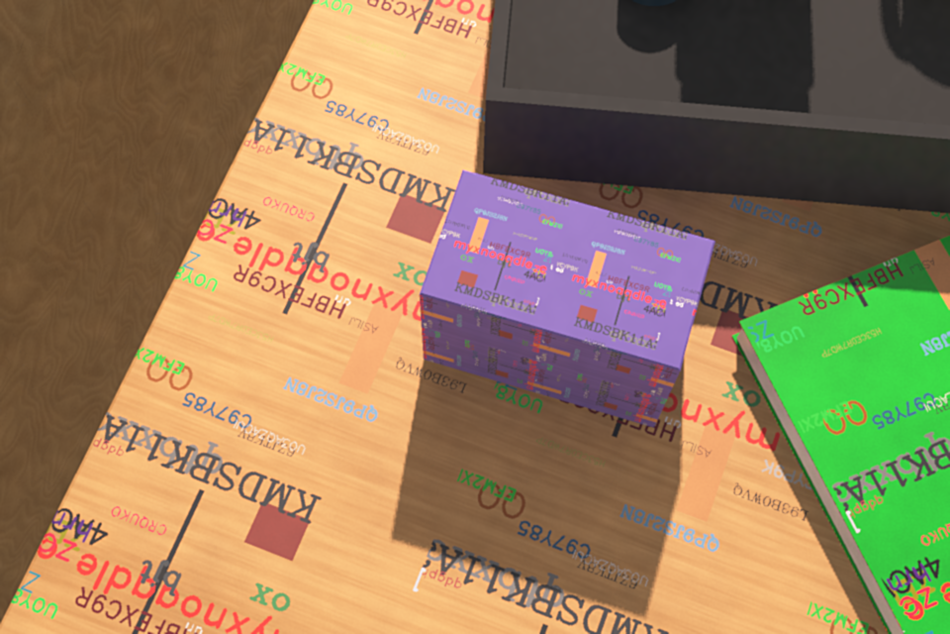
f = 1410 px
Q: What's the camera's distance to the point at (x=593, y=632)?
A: around 25.2 in
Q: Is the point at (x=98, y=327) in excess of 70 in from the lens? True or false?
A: false
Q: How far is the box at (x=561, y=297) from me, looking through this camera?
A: around 23.8 in
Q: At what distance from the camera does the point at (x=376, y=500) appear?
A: around 26.0 in
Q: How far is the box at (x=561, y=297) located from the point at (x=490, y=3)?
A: around 8.8 in
